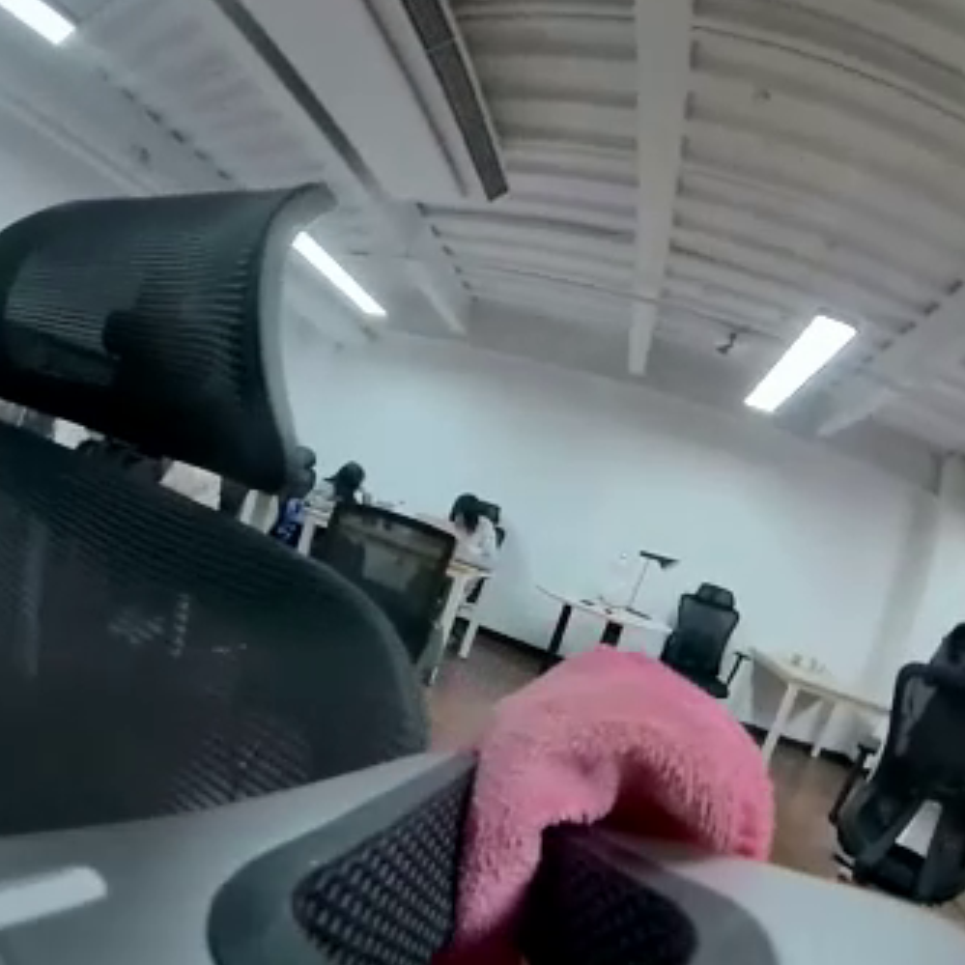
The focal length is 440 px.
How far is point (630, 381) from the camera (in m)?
3.54
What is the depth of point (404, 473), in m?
3.99
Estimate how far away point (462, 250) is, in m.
2.98
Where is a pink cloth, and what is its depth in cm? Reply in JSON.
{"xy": [612, 737], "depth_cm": 8.8}
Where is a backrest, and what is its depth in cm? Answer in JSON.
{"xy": [395, 557], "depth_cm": 151.8}
